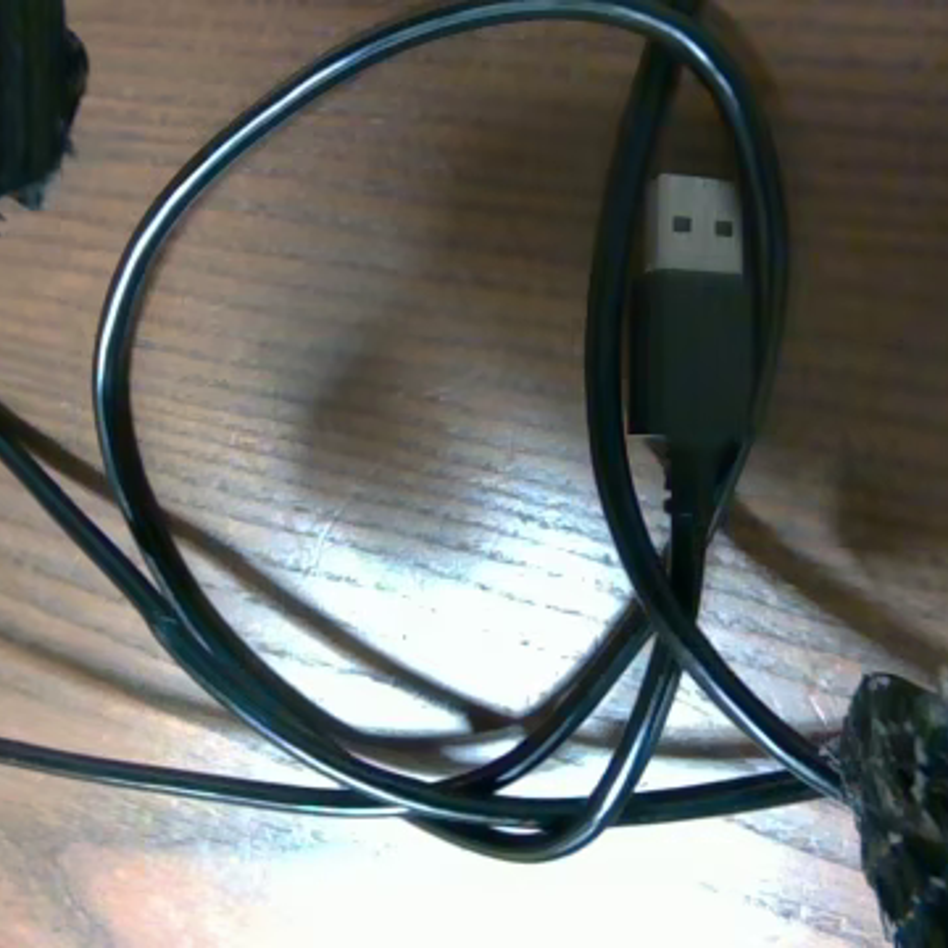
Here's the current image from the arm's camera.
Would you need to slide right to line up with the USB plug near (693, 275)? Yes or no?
yes

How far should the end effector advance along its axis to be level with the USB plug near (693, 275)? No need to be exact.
About 0.04 meters along the axis.

